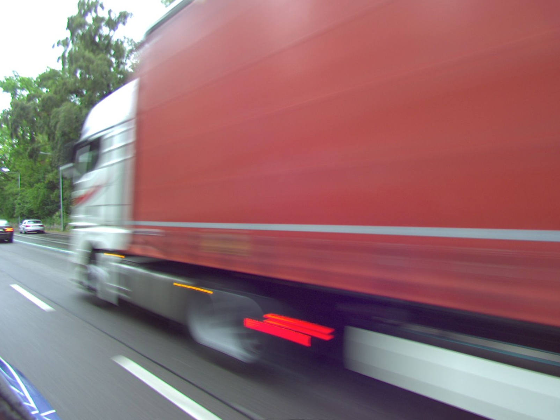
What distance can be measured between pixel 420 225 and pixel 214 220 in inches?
80.8

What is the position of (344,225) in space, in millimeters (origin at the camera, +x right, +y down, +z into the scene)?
(431, 98, 2300)

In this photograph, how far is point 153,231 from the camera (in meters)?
4.58

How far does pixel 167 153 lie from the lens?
4.32m

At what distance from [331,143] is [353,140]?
0.61ft

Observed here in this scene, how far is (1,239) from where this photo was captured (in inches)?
831

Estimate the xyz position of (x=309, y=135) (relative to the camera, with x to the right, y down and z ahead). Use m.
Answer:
(0.23, -0.56, 2.70)

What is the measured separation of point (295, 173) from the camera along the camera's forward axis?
282cm

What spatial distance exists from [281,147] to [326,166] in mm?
513

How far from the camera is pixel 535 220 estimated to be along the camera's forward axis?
5.29 ft

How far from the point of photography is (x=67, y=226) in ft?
128

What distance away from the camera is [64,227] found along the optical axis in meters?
39.7

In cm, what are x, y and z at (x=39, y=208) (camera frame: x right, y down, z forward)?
(-3057, -22, 4606)

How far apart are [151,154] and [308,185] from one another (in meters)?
2.78

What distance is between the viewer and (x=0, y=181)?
67343mm

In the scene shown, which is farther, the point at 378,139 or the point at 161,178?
the point at 161,178

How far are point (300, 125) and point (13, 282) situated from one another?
849 cm

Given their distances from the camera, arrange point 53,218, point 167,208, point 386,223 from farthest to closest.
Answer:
point 53,218, point 167,208, point 386,223

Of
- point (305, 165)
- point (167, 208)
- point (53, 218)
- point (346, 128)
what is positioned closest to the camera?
point (346, 128)

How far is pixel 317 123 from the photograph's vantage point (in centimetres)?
266

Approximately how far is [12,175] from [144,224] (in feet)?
251

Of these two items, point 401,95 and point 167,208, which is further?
point 167,208
